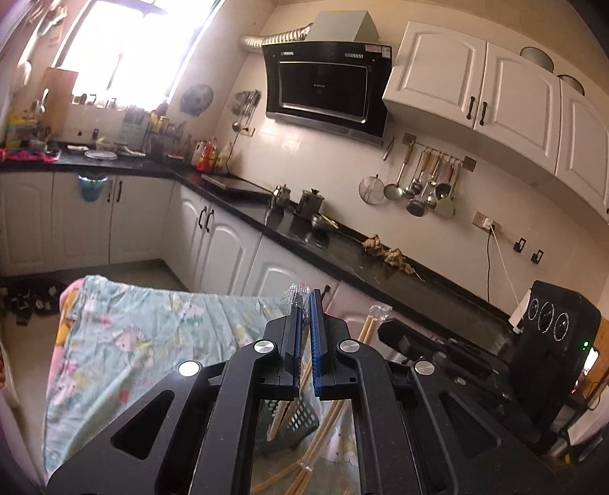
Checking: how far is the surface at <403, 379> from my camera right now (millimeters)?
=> approximately 67 millimeters
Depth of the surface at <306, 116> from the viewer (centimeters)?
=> approximately 136.0 centimeters
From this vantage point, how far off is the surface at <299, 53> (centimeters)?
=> approximately 108.3 centimeters
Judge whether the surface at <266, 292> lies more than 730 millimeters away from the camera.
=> yes
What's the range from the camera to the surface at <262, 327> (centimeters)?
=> approximately 63.1 centimeters
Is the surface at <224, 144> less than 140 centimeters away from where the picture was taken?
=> no
